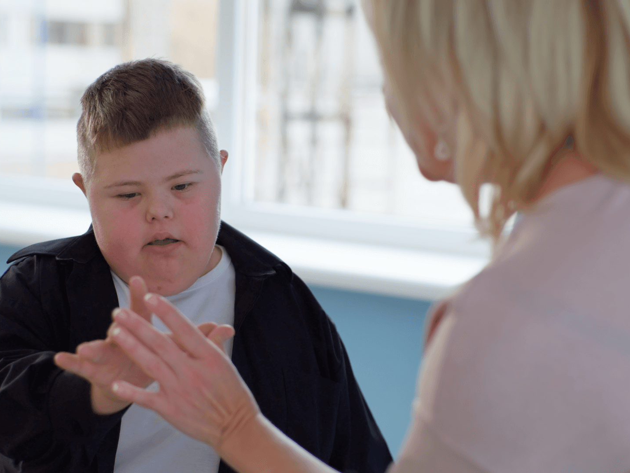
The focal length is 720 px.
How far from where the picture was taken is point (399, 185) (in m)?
2.20

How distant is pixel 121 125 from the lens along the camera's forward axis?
1.01 meters

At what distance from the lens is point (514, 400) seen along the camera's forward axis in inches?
20.8

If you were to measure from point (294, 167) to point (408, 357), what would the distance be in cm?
75

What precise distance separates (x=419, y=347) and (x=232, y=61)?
107 centimetres

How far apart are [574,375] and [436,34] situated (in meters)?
0.30

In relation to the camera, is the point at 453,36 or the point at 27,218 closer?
the point at 453,36

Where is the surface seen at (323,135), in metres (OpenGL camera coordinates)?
(0.03, 0.31, -2.23)

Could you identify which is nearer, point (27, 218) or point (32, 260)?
point (32, 260)

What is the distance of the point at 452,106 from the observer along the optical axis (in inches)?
25.1

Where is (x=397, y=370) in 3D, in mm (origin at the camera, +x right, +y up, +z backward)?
(214, -346, -1864)

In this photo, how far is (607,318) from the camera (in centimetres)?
52

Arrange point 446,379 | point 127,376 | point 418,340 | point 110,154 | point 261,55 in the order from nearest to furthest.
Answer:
point 446,379
point 127,376
point 110,154
point 418,340
point 261,55

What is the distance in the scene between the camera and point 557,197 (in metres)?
0.58

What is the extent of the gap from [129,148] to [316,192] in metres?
1.30

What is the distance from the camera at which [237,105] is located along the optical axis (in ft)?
7.54

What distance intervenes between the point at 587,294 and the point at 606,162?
126 millimetres

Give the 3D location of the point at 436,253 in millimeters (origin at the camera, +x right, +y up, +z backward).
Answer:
(353, -49, -2101)

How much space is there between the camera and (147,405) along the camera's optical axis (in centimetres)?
74

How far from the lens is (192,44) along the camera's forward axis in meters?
2.38

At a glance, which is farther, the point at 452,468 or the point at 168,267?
the point at 168,267

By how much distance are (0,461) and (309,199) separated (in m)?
1.40

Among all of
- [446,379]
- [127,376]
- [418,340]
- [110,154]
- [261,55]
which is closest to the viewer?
[446,379]
